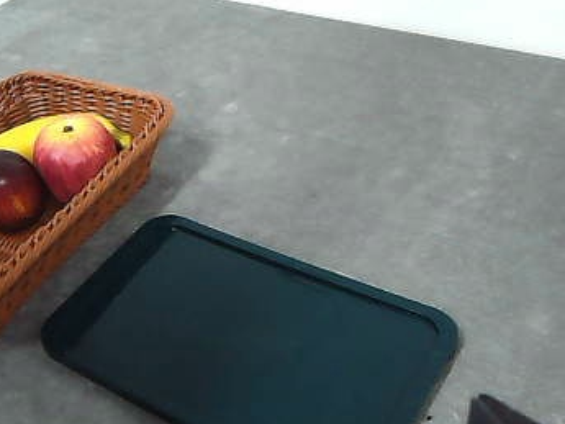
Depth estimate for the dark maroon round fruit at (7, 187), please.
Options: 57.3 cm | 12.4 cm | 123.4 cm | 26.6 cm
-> 57.3 cm
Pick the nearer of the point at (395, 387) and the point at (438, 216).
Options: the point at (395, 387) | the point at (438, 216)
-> the point at (395, 387)
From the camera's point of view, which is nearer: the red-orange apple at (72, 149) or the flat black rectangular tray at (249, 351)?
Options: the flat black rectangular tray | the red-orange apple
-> the flat black rectangular tray
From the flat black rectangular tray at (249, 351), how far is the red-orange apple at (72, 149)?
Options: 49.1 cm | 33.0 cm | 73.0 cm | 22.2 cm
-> 22.2 cm
